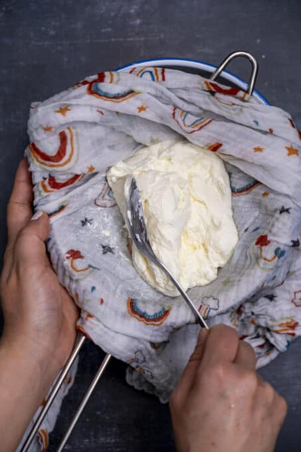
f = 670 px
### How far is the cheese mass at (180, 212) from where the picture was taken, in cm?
I'd estimate 52.5 cm.

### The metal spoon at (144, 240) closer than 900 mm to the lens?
yep

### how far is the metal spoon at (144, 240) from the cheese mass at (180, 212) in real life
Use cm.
approx 3.6 cm

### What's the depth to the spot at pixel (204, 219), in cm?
I'd estimate 53.5 cm.

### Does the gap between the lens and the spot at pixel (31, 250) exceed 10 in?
yep

